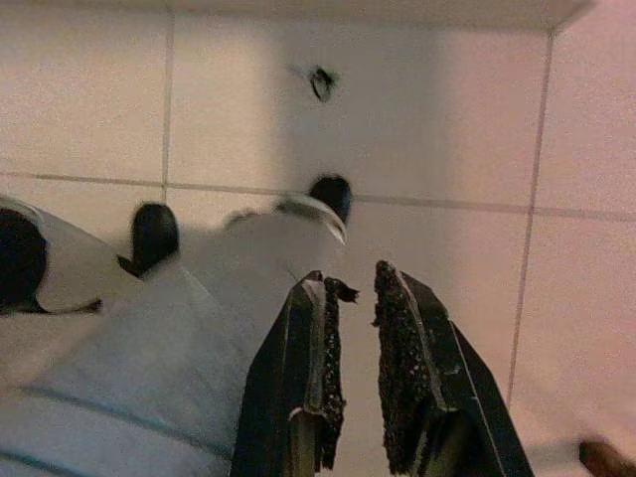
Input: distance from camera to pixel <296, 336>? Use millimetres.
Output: 83 millimeters
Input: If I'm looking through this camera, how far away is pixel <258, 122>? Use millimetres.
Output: 639 millimeters
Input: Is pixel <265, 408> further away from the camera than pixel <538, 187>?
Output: Nope
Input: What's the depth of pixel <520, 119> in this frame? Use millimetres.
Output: 627 millimeters
